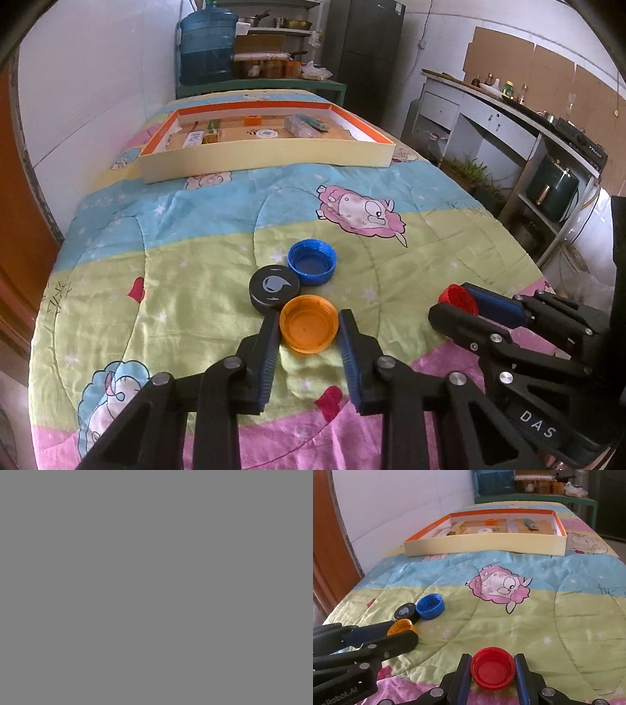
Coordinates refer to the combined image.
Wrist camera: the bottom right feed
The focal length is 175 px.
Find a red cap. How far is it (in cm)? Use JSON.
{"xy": [492, 672], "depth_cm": 11.4}
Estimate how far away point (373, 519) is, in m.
0.292
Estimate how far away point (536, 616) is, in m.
0.164
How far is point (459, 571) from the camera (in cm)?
24.1
